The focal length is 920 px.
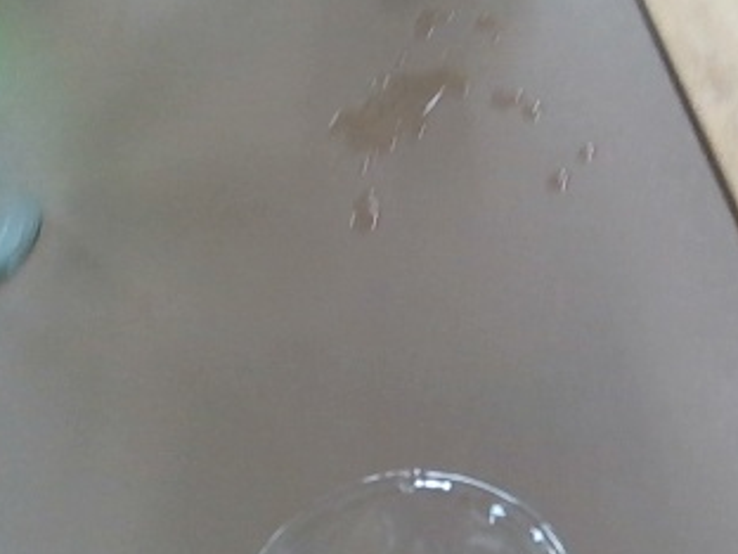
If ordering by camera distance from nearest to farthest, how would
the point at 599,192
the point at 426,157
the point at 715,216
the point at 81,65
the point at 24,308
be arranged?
the point at 715,216, the point at 599,192, the point at 426,157, the point at 24,308, the point at 81,65

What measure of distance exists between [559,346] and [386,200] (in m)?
0.150

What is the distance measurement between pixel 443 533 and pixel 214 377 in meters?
0.304

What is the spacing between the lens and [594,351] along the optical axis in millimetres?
403

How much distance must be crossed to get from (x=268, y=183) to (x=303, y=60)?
0.108m

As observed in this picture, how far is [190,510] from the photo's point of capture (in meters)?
0.446

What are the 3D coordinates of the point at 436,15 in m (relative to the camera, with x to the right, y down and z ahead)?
(0.044, -0.167, 0.597)

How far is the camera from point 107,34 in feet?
2.481

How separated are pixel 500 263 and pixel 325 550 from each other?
271 millimetres

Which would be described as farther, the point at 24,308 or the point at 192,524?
the point at 24,308

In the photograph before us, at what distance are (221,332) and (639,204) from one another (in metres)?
0.232

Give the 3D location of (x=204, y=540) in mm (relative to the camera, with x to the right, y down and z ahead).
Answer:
(-76, 123, 432)

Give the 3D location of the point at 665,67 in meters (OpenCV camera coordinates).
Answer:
(0.160, -0.113, 0.486)

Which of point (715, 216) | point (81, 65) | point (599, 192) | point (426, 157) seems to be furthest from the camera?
point (81, 65)

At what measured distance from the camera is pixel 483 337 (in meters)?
0.433

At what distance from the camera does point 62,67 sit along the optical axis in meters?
0.755

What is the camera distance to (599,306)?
1.362 feet

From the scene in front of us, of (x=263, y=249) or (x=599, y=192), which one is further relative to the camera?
(x=263, y=249)

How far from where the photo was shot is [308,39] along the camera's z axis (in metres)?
0.639

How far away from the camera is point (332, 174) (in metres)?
0.547

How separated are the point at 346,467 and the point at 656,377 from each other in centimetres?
14.7

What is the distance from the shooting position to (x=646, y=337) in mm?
395

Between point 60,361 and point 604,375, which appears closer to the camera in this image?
point 604,375
